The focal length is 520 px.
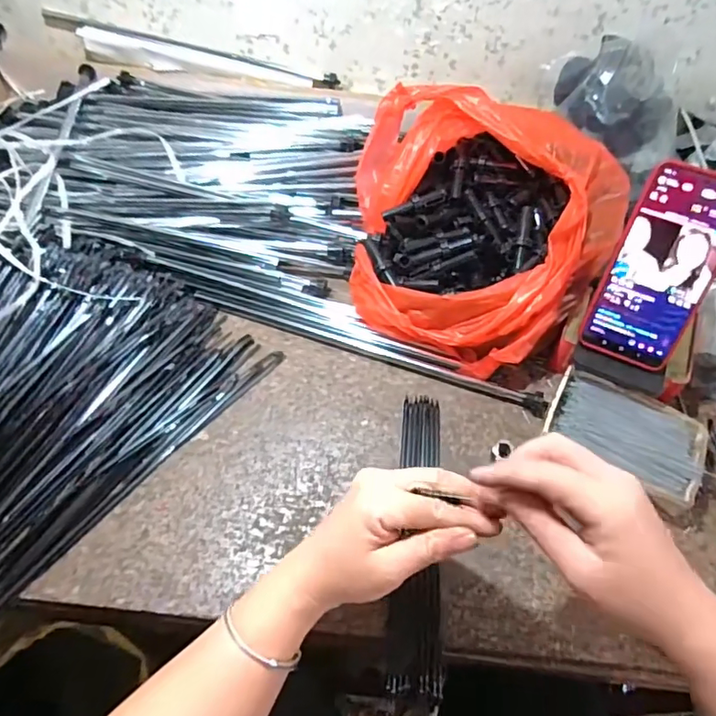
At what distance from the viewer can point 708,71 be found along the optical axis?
63.4cm

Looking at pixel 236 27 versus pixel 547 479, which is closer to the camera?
pixel 547 479

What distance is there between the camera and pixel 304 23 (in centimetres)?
66.3

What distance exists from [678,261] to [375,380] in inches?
11.13

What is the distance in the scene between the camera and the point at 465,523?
30.1 cm

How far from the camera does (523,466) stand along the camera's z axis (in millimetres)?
278

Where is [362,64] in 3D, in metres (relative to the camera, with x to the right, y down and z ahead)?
(0.007, -0.397, 0.697)

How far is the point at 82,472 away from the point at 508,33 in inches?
26.70

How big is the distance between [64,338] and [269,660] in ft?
1.060

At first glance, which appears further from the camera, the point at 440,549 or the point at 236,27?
the point at 236,27

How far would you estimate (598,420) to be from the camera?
17.51 inches

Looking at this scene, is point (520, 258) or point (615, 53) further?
point (615, 53)

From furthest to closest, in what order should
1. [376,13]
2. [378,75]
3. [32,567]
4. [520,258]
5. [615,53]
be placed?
[378,75], [376,13], [615,53], [520,258], [32,567]

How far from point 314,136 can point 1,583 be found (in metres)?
0.592

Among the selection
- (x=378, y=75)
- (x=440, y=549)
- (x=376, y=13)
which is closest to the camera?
(x=440, y=549)

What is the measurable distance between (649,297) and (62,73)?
0.830 meters

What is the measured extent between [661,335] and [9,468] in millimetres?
541

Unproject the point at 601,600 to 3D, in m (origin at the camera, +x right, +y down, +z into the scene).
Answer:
(0.122, 0.121, 0.257)

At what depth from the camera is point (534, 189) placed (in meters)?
0.545

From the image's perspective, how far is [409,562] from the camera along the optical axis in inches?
11.91

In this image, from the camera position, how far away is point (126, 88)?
70.4 cm

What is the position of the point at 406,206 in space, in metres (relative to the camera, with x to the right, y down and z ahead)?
(0.052, -0.160, 0.547)

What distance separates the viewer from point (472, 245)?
0.511 metres
